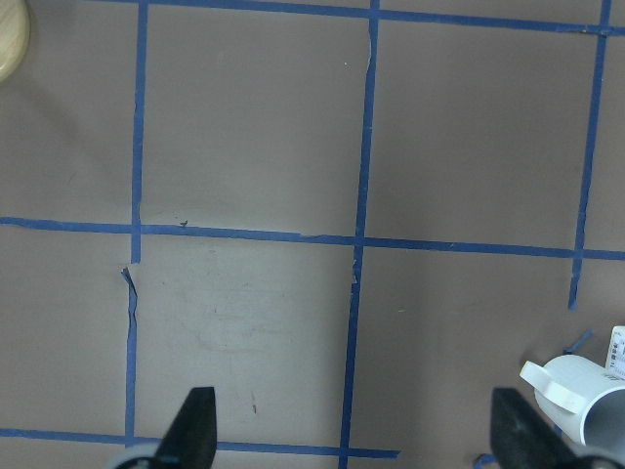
- the cup at <578, 395> observed depth (cm): 42.3
- the cup at <578, 395> left or right of hand: right
